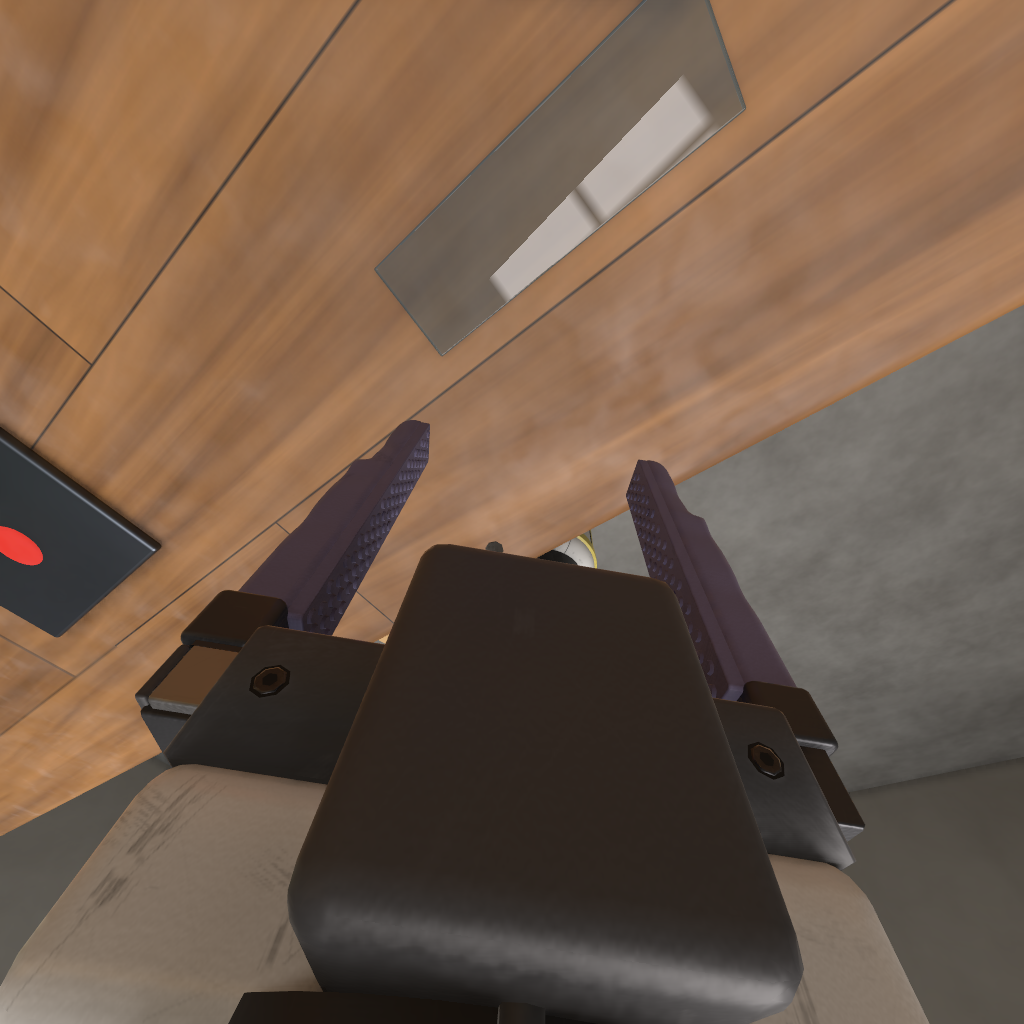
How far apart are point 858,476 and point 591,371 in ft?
4.239

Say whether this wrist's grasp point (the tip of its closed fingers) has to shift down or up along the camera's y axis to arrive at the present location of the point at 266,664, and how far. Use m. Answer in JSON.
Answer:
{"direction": "down", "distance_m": 0.041}

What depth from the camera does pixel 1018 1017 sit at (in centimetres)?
136.4

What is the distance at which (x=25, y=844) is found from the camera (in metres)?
1.861

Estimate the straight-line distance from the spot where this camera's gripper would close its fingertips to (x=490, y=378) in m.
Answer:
0.083

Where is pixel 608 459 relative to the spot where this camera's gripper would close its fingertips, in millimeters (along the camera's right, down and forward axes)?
(50, -11, 82)

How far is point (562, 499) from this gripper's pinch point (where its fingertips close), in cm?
10.3

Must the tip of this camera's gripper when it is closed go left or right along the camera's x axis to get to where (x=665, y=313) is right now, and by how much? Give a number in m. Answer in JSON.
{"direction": "right", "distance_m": 0.067}

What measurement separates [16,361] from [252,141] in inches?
7.87

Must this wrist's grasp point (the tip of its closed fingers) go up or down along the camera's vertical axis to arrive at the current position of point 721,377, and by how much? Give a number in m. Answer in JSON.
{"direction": "up", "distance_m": 0.050}

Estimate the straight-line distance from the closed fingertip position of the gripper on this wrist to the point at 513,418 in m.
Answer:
0.081

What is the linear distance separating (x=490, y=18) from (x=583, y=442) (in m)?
0.176

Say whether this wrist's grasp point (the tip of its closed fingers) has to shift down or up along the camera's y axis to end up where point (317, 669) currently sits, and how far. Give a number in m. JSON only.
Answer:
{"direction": "down", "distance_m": 0.042}

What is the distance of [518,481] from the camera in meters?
0.262

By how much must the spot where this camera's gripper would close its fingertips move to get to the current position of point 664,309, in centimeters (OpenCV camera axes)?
(6.7, -7.8, 3.8)

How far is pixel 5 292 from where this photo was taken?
0.738 feet

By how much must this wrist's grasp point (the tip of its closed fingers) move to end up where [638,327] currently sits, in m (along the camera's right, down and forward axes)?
(0.056, -0.071, 0.043)

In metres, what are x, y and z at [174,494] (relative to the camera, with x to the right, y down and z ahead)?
(-0.230, -0.012, 0.288)

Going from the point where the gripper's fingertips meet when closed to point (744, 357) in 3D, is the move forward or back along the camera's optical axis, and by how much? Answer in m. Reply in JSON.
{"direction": "forward", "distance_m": 0.047}

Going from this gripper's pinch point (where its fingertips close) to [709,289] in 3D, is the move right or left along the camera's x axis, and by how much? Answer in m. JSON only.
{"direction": "right", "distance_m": 0.086}
